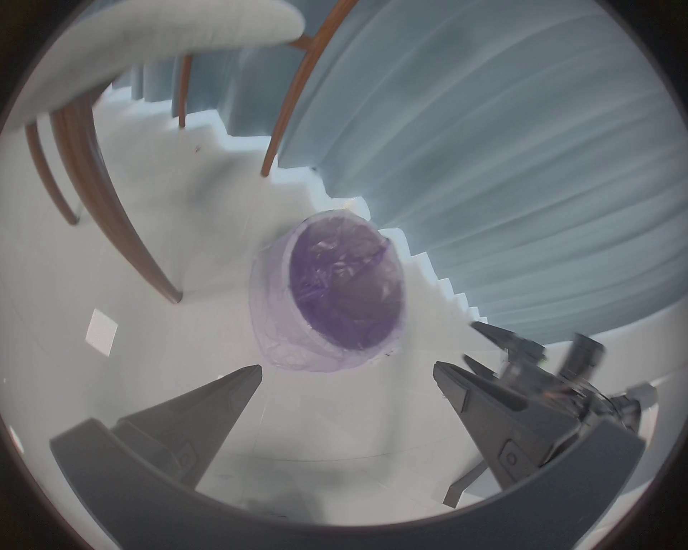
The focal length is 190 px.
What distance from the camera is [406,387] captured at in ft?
2.04

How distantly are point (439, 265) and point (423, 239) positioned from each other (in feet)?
0.60

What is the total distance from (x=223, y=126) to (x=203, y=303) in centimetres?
58.2

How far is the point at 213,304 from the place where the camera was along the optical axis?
1.159 feet

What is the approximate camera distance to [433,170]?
44.9 centimetres

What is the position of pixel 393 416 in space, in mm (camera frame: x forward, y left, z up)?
(558, -181, -508)

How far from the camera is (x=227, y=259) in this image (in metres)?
0.39

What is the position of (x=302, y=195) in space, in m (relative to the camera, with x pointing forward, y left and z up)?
(0.563, 0.132, 0.259)

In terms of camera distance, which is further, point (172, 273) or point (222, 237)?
point (222, 237)

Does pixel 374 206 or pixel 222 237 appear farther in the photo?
pixel 374 206

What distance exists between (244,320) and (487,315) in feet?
4.32

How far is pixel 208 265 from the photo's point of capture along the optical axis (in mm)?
366

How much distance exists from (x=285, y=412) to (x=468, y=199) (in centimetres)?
81.2

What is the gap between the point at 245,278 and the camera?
409mm

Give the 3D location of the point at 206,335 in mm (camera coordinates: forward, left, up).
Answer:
(334, 294, -129)

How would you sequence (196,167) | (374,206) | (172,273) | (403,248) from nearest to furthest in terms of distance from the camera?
(172,273) → (196,167) → (374,206) → (403,248)

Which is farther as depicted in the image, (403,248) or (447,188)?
(403,248)

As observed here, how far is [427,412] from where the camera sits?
2.070 feet

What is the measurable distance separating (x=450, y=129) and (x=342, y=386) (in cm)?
77.5

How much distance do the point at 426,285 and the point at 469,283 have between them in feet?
0.71

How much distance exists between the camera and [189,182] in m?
0.37

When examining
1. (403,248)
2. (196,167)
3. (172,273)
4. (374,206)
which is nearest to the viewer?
(172,273)

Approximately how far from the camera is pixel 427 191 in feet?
1.62
